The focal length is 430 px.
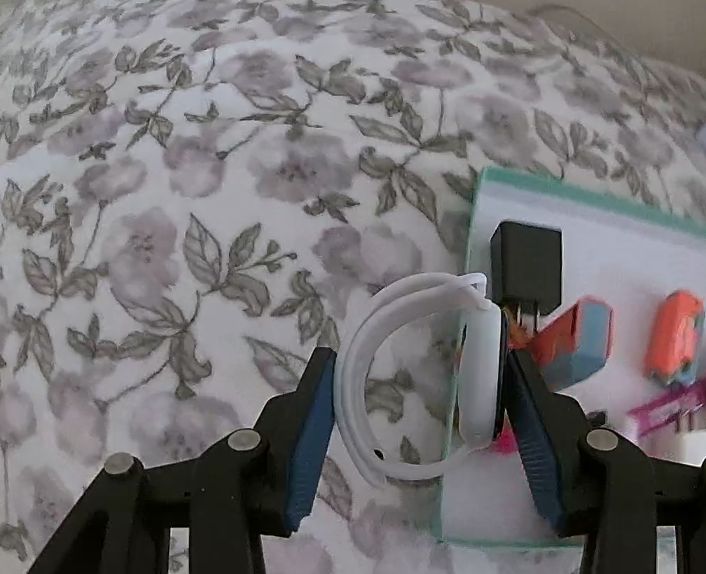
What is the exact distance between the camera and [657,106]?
351 millimetres

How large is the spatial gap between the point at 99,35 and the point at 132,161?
0.24 meters

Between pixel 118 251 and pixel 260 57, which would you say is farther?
pixel 260 57

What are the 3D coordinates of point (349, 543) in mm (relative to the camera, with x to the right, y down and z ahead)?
(-7, 142, 208)

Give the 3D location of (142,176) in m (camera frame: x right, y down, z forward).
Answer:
(-0.167, -0.081, 0.301)

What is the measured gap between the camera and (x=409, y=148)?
0.984 feet

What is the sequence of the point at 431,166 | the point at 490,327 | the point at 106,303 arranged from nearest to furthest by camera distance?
the point at 490,327 < the point at 106,303 < the point at 431,166

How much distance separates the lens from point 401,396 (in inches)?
9.54

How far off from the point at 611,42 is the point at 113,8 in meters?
0.64

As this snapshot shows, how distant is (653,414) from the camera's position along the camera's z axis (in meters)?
0.22

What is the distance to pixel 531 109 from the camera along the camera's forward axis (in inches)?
12.79

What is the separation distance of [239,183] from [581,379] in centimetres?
25.4

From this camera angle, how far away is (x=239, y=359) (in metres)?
0.25

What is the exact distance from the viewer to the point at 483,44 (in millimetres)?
369

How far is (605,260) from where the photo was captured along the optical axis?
0.898 ft

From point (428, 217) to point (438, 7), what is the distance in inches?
11.07

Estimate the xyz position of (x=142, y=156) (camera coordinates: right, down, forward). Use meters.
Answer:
(-0.174, -0.100, 0.308)

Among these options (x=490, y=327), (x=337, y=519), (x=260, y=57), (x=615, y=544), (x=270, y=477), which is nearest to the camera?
(x=615, y=544)

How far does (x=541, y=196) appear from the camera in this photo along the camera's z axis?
279 millimetres

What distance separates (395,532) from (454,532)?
3.3cm

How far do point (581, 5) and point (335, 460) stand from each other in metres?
0.55

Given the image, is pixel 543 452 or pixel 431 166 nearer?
pixel 543 452
